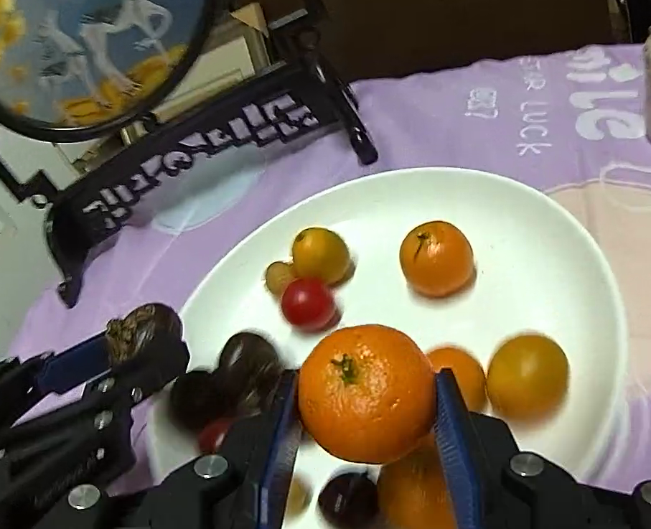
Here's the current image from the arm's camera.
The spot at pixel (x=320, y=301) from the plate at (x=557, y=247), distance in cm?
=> About 13.3 centimetres.
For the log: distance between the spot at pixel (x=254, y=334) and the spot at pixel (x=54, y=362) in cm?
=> About 10.5 centimetres.
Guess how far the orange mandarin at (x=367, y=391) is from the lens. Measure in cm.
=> About 10.3 centimetres.
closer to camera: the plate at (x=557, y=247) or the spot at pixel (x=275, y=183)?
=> The plate at (x=557, y=247).
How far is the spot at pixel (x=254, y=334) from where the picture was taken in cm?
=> About 22.7 centimetres.
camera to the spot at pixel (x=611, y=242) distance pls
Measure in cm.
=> About 21.8 centimetres.
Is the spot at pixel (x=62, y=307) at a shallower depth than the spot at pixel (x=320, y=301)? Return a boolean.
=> False
